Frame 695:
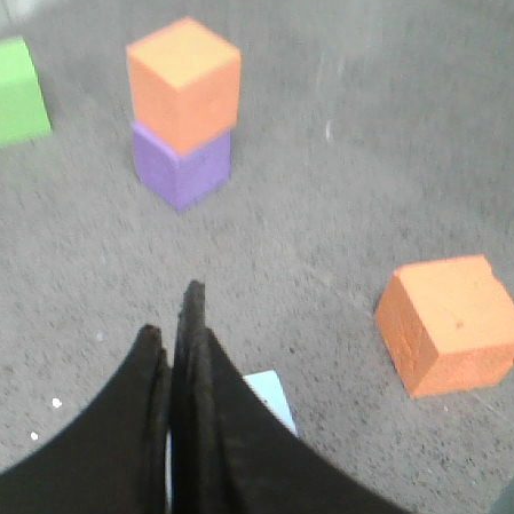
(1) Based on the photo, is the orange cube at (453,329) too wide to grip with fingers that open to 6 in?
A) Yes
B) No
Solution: B
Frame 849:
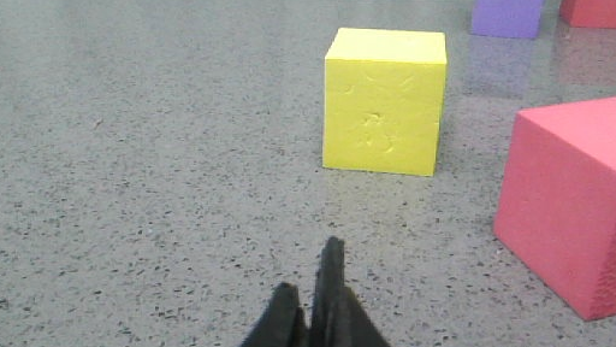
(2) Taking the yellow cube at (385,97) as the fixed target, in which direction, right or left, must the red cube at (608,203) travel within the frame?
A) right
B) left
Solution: B
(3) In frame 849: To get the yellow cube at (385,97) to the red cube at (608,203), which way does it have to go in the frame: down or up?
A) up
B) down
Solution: B
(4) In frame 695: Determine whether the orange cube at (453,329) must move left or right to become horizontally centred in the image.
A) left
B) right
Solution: A
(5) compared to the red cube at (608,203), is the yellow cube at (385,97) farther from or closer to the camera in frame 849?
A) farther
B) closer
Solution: A
